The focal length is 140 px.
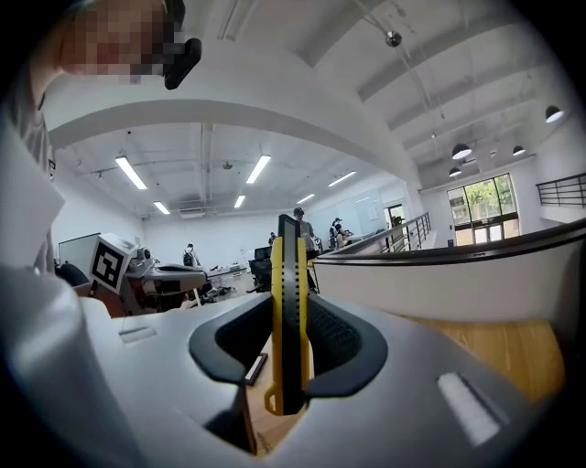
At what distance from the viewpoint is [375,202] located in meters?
4.792

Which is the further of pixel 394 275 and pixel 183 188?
pixel 183 188

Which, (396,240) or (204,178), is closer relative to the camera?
(396,240)

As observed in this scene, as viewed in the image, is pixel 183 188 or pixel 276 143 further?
pixel 183 188

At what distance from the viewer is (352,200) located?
540.6 cm

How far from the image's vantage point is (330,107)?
1352mm

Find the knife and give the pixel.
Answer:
(287,310)

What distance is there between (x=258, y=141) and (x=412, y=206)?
517.5cm

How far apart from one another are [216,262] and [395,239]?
6067 millimetres

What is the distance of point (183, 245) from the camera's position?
4.822 metres

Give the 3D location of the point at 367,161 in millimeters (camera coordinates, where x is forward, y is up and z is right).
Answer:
(1995, 1181, 1240)

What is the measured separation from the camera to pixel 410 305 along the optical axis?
18.01 inches

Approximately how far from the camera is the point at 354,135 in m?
1.529

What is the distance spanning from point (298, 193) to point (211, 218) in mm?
4082

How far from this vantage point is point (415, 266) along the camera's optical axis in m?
0.443

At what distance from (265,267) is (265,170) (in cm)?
358.9

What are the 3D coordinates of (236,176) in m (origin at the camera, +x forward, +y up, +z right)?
(4.262, 1.851, -1.879)

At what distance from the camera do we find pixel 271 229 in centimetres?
650.6
